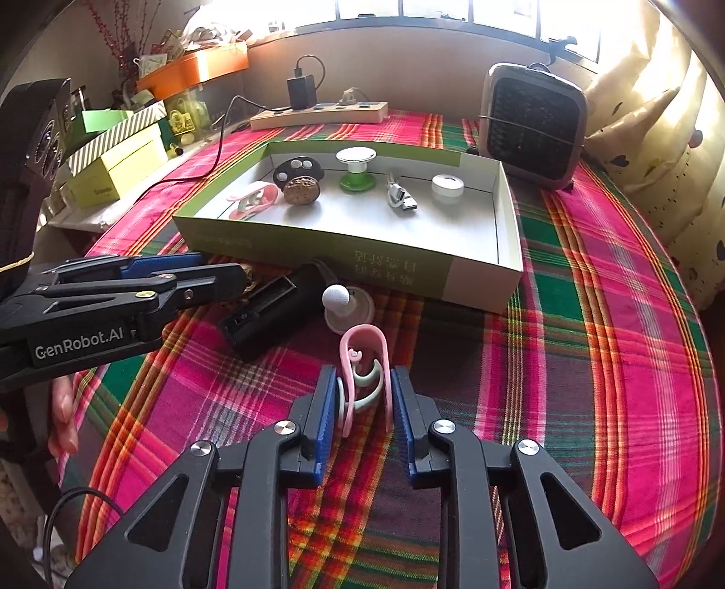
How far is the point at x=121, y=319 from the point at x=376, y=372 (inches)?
Roughly 4 inches in a straight line.
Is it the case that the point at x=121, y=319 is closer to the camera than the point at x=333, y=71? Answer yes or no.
yes
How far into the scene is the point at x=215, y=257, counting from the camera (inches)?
Roughly 8 inches.
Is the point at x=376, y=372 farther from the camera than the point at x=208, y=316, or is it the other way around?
Farther: the point at x=208, y=316
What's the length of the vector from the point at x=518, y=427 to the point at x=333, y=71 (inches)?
The distance is about 27 inches.
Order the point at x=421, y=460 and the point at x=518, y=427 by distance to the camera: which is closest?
Going with the point at x=421, y=460.
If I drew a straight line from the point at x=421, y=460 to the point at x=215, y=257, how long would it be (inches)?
Approximately 8 inches.
